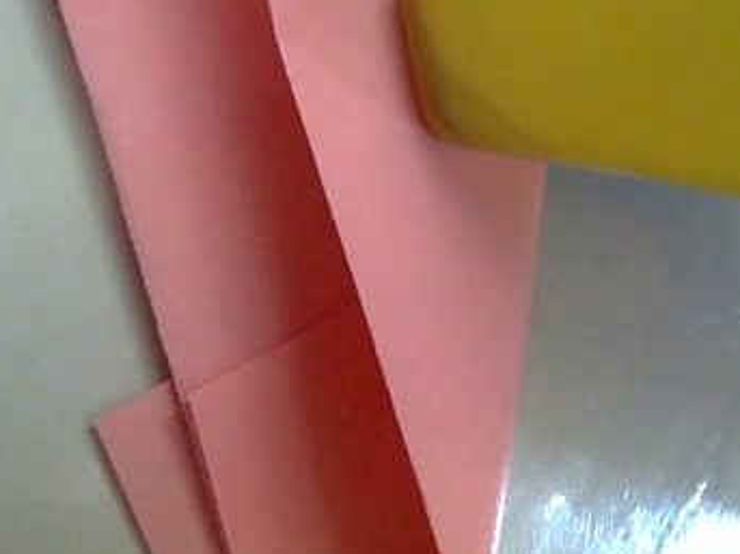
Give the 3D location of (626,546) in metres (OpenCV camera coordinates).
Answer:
(0.041, 0.043, 0.129)

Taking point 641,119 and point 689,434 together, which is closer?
point 641,119

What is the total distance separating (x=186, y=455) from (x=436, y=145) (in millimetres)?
33

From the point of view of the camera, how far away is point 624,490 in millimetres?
128

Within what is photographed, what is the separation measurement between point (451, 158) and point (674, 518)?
9.7cm

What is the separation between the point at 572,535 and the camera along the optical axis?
0.12m

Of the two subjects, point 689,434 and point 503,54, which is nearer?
point 503,54

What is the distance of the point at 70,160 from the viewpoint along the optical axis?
0.219 feet

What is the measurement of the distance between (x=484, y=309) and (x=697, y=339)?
8.5 centimetres

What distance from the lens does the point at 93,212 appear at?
0.07 meters

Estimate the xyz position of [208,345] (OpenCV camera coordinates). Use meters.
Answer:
(-0.013, 0.006, 0.072)

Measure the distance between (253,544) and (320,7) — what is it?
45 mm

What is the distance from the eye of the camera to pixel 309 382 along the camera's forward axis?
0.08 m

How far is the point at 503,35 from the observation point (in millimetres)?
61

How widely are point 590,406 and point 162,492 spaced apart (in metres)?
0.07

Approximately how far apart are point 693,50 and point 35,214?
48 millimetres

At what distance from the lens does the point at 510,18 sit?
0.199 ft

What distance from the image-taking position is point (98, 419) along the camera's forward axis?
0.07 m

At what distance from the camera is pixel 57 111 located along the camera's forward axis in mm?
66

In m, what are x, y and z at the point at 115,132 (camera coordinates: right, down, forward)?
(-0.019, -0.011, 0.068)
